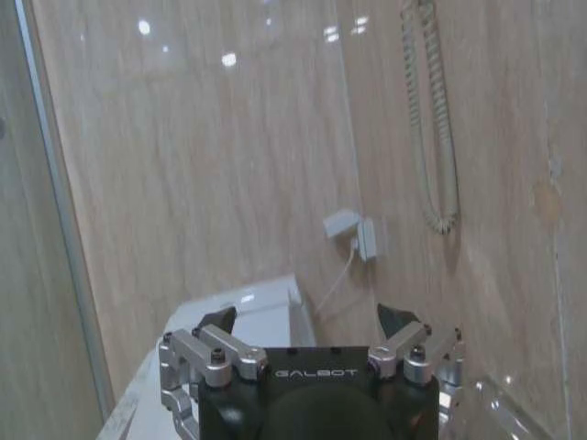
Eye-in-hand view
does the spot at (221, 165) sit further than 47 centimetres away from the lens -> Yes
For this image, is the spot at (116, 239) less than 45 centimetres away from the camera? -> No
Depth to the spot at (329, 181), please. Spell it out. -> Ninety-three centimetres
